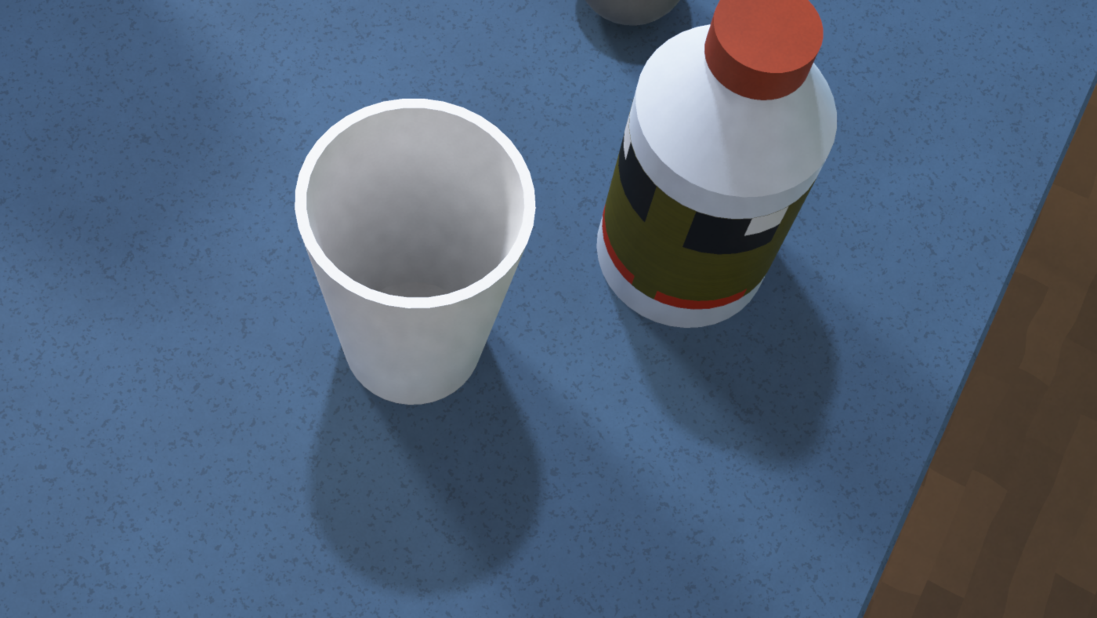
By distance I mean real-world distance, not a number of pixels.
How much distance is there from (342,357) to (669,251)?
11.5cm

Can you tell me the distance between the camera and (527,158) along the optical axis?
0.51 metres

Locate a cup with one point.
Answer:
(414, 238)

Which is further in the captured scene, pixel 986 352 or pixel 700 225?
pixel 986 352

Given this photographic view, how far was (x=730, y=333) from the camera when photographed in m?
0.49

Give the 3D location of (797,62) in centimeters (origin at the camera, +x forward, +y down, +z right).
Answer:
(37.9, -6.5, 6.6)

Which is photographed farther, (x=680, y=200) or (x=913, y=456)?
(x=913, y=456)

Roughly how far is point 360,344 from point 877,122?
22.5cm

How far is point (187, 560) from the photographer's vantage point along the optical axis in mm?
439

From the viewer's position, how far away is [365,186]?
426 mm

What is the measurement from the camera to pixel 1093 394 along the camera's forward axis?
58.71 inches

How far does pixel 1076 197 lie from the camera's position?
1594mm

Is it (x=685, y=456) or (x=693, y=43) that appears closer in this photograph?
(x=693, y=43)

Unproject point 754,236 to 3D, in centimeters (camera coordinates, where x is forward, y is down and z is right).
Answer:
(43.1, -2.2, 6.2)

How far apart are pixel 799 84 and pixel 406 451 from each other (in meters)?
0.17

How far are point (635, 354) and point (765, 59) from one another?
135 millimetres

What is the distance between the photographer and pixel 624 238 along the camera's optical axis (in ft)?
1.51

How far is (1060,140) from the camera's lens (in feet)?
1.76
